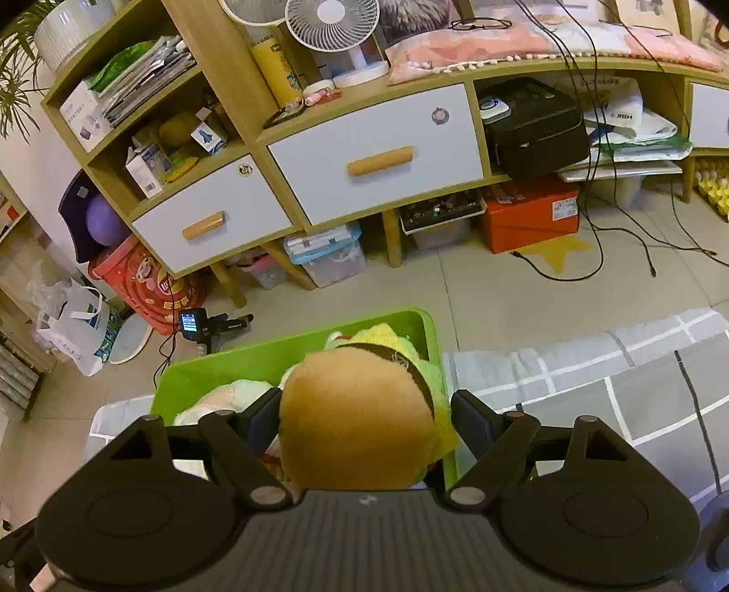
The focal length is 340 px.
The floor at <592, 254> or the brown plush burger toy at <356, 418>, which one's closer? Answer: The brown plush burger toy is the nearer one.
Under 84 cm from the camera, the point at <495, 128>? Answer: Yes.
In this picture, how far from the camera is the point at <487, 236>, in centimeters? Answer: Somewhere near 73.3 cm.
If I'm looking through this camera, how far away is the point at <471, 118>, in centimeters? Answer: About 50.6 cm.
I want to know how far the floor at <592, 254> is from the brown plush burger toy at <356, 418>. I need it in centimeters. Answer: Somewhere around 75.5 cm.
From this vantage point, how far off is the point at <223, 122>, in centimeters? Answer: About 61.0 cm from the camera.
